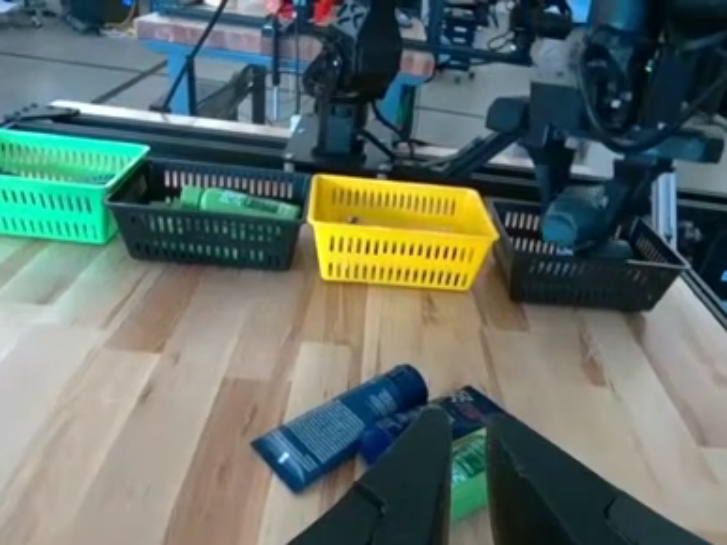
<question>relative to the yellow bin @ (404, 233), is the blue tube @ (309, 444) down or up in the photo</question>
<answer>Down.</answer>
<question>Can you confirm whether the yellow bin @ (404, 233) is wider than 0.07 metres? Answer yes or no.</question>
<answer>Yes.</answer>
